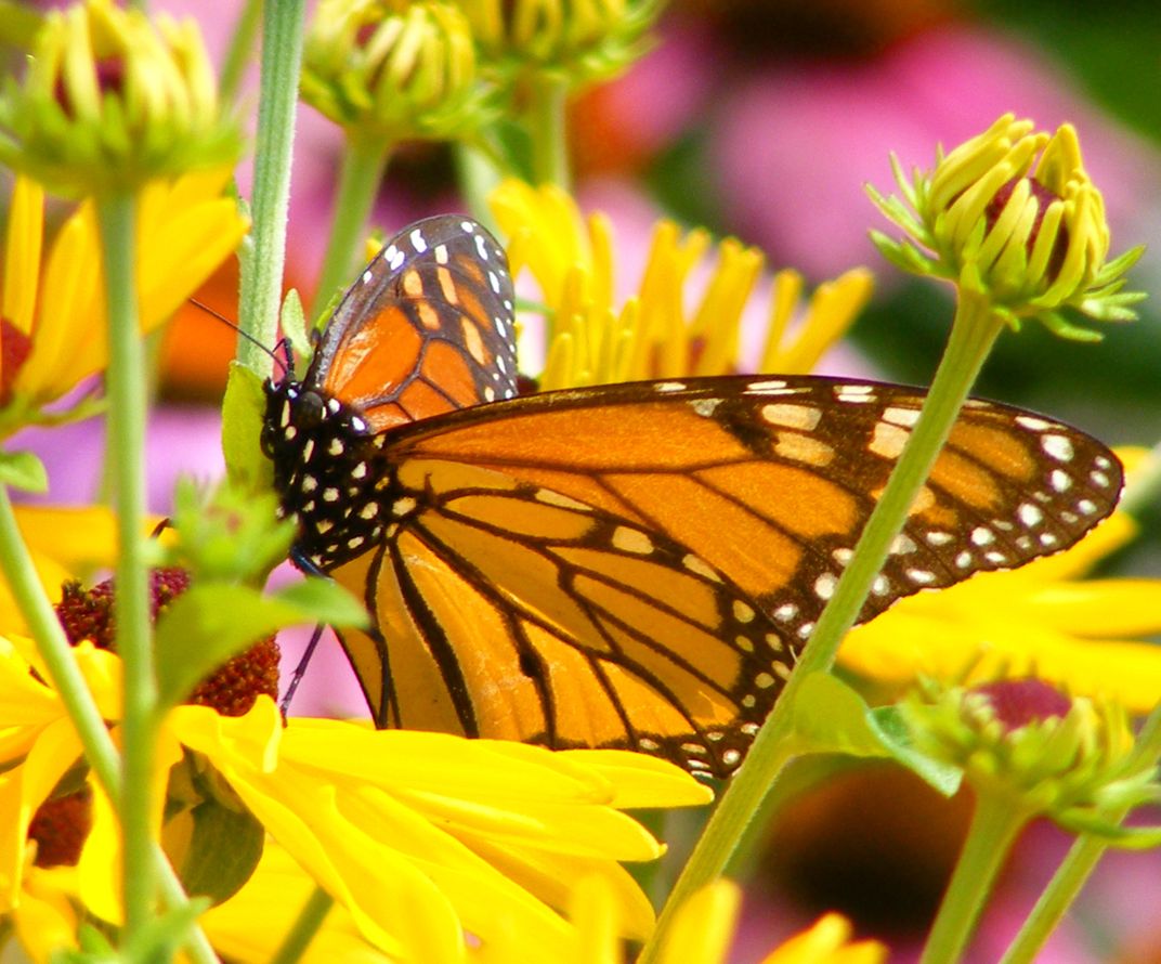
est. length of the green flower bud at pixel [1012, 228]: 16 millimeters
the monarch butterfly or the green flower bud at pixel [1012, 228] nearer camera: the green flower bud
